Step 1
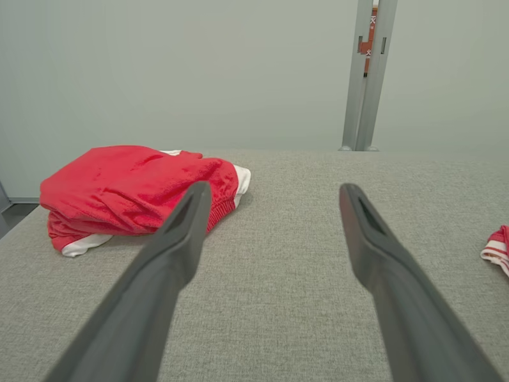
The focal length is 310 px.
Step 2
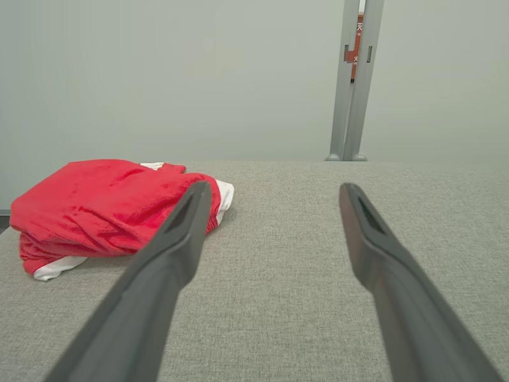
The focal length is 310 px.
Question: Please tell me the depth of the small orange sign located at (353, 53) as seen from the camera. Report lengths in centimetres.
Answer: 66.5 centimeters

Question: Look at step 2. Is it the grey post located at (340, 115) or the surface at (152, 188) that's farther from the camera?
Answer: the grey post located at (340, 115)

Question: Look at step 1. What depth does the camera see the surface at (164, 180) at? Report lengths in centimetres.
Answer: 31.0 centimeters

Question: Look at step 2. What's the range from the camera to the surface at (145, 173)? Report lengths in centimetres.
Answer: 34.8 centimeters

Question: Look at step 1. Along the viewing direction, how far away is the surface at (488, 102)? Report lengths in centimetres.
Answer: 70.3 centimeters

